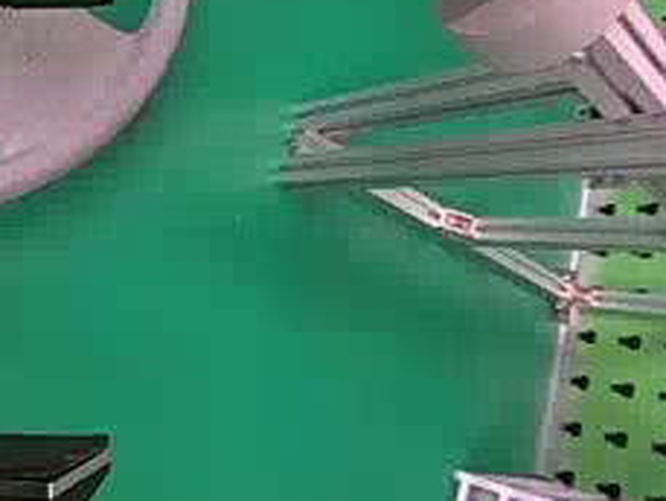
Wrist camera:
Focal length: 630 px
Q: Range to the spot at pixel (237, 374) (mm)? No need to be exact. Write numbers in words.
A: Four hundred twenty millimetres.
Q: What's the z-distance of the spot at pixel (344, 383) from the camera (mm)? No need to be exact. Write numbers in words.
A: Four hundred eighty-one millimetres.
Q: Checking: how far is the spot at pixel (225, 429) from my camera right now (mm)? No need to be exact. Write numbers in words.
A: Four hundred sixteen millimetres.
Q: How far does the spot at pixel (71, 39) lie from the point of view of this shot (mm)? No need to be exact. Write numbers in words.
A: Three hundred twenty-five millimetres.
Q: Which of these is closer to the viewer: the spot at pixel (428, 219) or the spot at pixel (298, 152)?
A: The spot at pixel (298, 152).
